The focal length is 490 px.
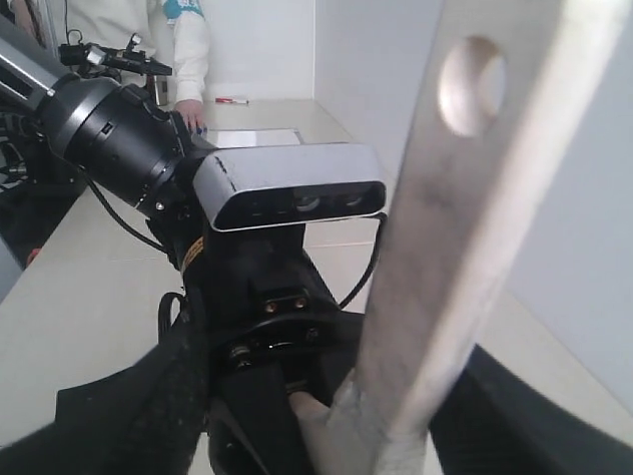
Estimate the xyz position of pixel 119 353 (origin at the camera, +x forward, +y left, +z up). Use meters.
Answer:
(0.579, 0.227, -0.133)

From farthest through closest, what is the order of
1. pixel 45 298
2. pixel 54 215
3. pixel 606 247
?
1. pixel 54 215
2. pixel 45 298
3. pixel 606 247

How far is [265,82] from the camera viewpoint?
1.787 meters

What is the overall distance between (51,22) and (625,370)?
1.331 meters

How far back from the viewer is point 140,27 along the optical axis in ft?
4.741

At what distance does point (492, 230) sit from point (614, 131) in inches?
20.04

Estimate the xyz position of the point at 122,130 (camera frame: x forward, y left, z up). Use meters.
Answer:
(0.246, 0.097, 0.053)

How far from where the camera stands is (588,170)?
53.3 centimetres

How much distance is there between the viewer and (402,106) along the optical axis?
3.367 ft

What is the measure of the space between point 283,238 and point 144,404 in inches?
5.21

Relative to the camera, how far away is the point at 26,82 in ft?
0.826

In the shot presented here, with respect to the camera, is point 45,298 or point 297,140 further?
point 297,140

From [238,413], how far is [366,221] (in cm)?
77.2

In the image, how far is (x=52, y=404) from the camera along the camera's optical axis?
1.672ft

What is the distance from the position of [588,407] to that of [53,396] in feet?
1.796

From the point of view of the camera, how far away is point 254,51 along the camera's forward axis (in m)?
1.720

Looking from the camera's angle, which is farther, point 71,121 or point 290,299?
point 71,121

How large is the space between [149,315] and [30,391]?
0.158m

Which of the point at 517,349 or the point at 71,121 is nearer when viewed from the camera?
the point at 71,121

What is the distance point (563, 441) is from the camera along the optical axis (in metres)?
0.072

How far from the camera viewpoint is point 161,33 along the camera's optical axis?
1560 millimetres

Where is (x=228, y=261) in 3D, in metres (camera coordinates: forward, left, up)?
(0.202, 0.036, -0.010)

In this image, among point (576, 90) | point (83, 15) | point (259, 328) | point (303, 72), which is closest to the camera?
point (576, 90)
